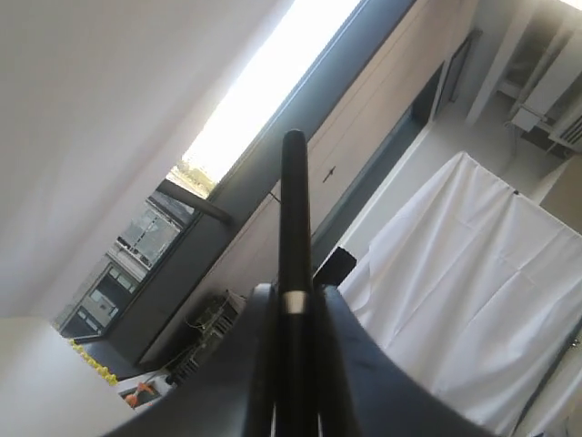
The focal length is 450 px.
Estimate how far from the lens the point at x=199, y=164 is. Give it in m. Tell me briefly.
Close to 1.99 metres.
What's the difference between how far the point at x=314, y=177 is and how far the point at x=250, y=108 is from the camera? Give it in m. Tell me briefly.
The point at x=314, y=177 is 0.48 metres farther back.
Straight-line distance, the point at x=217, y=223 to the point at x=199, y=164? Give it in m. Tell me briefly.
Estimated: 0.30 metres.
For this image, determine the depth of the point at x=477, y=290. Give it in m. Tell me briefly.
1.88 metres, roughly.
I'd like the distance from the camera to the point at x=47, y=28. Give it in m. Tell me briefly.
0.42 metres from the camera.
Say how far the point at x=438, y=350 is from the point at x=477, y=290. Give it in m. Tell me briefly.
They're about 0.30 metres apart.
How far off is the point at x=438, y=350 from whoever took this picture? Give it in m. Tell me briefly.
Somewhere near 1.85 metres.
